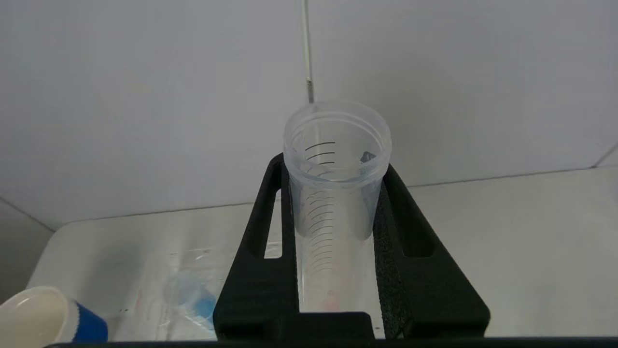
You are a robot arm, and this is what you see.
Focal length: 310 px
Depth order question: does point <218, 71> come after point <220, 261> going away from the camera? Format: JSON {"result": false}
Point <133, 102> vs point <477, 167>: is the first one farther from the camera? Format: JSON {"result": false}
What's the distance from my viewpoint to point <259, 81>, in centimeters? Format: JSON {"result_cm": 29.4}
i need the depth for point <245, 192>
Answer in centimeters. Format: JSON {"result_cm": 44.0}
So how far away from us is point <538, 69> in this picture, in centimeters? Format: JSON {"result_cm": 30.8}
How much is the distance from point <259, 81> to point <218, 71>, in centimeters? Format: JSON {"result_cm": 3.8}
